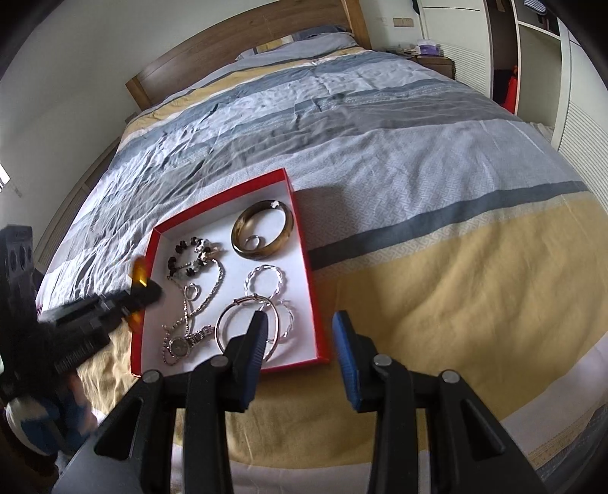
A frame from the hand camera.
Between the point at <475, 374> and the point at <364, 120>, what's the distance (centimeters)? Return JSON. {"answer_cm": 38.7}
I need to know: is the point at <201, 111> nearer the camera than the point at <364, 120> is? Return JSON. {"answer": false}
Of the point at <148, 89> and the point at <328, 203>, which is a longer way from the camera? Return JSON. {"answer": "point at <148, 89>"}
